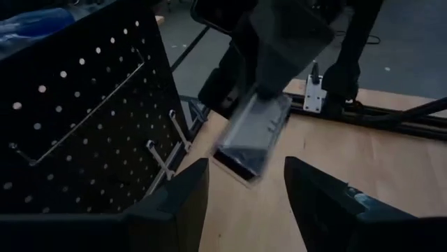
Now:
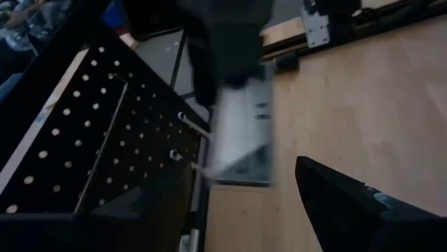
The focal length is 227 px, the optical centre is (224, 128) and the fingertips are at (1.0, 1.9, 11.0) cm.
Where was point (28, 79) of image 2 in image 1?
[75, 27]
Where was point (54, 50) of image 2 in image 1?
[107, 13]
